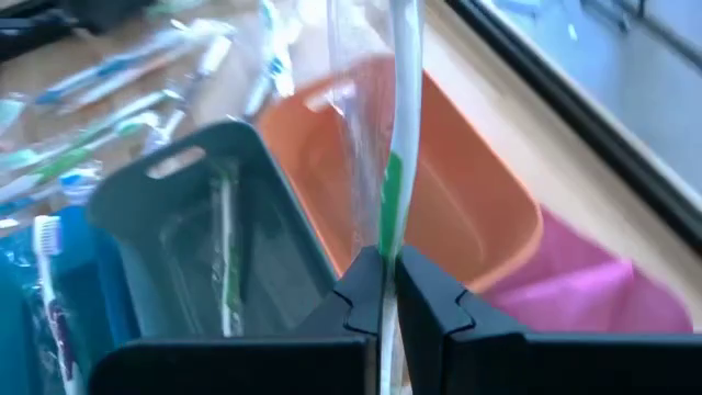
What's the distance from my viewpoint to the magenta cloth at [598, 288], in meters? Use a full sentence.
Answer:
In camera coordinates, the magenta cloth at [598, 288] has a depth of 0.267 m.
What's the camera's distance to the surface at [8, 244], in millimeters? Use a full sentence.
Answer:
Seen from the camera, the surface at [8, 244] lies at a depth of 270 mm.
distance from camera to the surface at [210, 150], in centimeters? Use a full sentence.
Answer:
From the viewpoint of this photo, the surface at [210, 150] is 30.2 cm away.
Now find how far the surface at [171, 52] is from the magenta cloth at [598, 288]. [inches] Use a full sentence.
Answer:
In the real scene, the magenta cloth at [598, 288] and the surface at [171, 52] are separated by 19.9 in, point to point.
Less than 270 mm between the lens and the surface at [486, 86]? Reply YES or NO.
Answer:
NO
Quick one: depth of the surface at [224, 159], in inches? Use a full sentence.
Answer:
The estimated depth of the surface at [224, 159] from the camera is 12.4 in.
